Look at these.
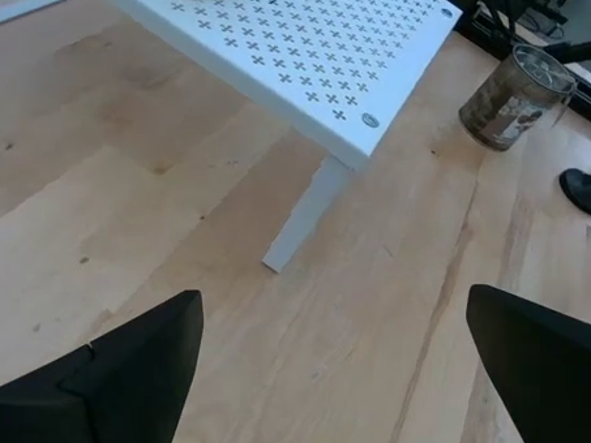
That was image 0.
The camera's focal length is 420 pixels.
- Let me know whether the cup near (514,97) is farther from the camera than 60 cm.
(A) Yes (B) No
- B
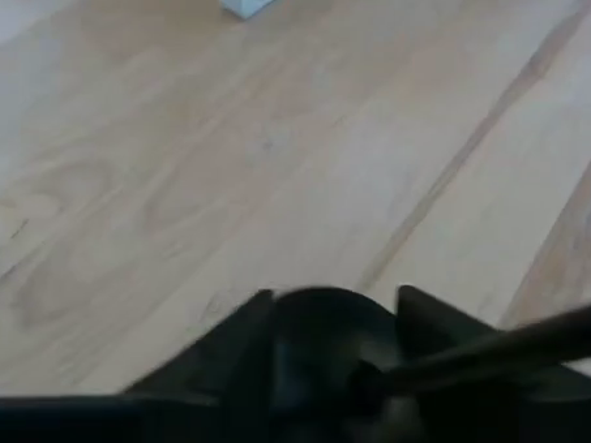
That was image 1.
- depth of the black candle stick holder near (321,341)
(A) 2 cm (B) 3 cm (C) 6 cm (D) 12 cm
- D
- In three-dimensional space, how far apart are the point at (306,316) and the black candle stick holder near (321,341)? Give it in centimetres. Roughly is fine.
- 1 cm
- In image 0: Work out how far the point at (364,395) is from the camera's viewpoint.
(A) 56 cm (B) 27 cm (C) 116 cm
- B
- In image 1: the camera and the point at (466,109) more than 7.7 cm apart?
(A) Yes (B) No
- A
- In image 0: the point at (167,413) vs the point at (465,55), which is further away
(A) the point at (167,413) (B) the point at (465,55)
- B
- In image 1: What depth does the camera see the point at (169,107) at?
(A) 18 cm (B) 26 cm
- A
